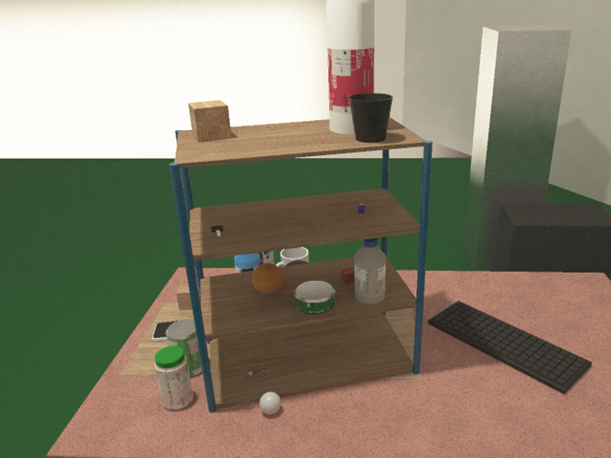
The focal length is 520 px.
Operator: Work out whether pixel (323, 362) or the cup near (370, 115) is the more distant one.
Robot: pixel (323, 362)
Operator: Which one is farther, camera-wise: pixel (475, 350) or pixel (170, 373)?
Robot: pixel (475, 350)
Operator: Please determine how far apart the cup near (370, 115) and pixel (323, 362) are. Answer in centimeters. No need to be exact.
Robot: 58
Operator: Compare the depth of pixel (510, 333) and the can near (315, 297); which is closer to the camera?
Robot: can near (315, 297)
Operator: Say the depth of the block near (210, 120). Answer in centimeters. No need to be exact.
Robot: 98
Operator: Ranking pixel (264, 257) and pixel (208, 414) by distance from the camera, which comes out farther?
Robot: pixel (264, 257)
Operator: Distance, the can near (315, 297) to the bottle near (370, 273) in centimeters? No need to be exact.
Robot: 12
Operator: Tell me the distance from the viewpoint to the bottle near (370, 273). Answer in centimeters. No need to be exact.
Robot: 106
